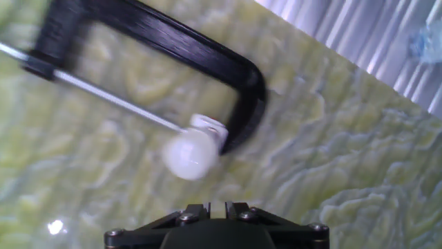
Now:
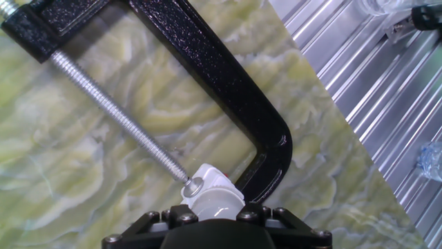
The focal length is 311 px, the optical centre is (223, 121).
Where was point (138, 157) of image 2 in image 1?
[146, 124]
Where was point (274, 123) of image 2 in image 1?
[240, 66]
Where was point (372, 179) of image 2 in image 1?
[362, 82]
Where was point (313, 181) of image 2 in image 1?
[298, 101]
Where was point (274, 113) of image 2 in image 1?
[237, 58]
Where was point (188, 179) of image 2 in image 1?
[186, 129]
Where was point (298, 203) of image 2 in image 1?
[289, 122]
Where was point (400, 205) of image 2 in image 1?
[404, 97]
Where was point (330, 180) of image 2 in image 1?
[315, 96]
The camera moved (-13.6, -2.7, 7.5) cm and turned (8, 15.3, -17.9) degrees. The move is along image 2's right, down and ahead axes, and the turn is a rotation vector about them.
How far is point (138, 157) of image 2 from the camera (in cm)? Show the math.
Same point in image 1: (146, 124)
Lens distortion: small
Without the rotation = (146, 124) rotated by (-8, -15.3, 17.9) degrees = (46, 129)
Parallax in x = 46 − 138 = -92 px
Pixels from centre = 46 − 223 = -177 px
Depth = (focal length × move right − pixels from centre × move ahead) / parallax = (311 × (-13.6) − (-177) × 7.5) / (-92) = (-4229.6 − (-1327.5)) / (-92) = -2902.1 / (-92) = 31.5 cm
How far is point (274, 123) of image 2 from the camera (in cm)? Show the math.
Same point in image 1: (240, 66)
Lens distortion: small
Without the rotation = (240, 66) rotated by (-8, -15.3, 17.9) degrees = (167, 104)
Parallax in x = 167 − 274 = -107 px
Pixels from centre = 167 − 223 = -56 px
Depth = (focal length × move right − pixels from centre × move ahead) / parallax = (311 × (-13.6) − (-56) × 7.5) / (-107) = (-4229.6 − (-420)) / (-107) = -3809.6 / (-107) = 35.6 cm
